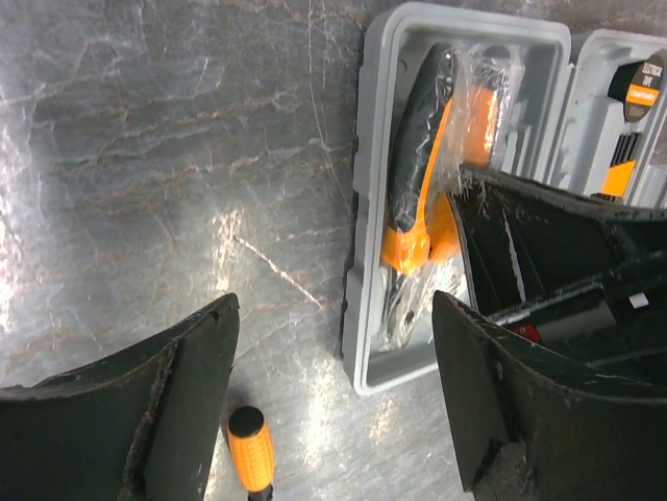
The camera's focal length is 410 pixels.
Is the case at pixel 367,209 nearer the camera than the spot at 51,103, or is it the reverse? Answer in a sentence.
The spot at 51,103 is in front.
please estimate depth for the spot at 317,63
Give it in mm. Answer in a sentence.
The spot at 317,63 sits about 171 mm away.
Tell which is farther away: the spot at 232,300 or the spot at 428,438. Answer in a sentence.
The spot at 428,438 sits farther back.
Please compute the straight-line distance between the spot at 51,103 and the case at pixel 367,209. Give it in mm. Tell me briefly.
Looks like 125 mm.
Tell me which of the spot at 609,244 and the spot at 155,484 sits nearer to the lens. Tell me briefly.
The spot at 155,484, I think.
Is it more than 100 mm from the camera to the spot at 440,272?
yes
